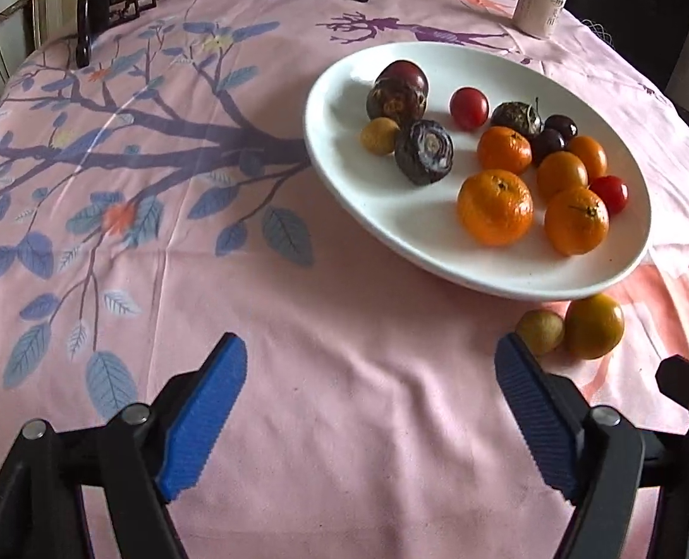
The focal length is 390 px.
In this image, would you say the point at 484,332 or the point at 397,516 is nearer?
the point at 397,516

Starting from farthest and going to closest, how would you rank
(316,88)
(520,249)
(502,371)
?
(316,88) → (520,249) → (502,371)

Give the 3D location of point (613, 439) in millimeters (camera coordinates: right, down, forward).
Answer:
(55, 36, 63)

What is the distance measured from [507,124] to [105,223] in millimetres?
288

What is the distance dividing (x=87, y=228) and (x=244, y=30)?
275mm

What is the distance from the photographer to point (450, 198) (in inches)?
9.14

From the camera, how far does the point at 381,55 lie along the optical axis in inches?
10.98

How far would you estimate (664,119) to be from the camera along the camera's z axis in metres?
0.330

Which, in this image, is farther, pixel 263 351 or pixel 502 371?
pixel 263 351

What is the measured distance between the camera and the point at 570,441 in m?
0.068

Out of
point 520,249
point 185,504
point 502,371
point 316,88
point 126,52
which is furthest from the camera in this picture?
point 126,52

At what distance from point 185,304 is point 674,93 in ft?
5.822

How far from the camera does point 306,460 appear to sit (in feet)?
0.516

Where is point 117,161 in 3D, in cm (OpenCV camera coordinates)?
(-16.9, -8.1, 24.1)

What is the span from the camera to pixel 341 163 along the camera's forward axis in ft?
0.741

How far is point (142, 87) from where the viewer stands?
0.293 meters

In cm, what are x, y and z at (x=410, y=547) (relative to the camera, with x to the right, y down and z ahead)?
(2.6, 11.7, 13.7)

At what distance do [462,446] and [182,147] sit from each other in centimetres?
25.7

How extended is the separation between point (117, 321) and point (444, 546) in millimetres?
192

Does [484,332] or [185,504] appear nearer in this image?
[185,504]

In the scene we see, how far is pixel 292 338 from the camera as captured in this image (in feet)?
0.612

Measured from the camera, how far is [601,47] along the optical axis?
1.390 ft

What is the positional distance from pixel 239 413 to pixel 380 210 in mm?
133
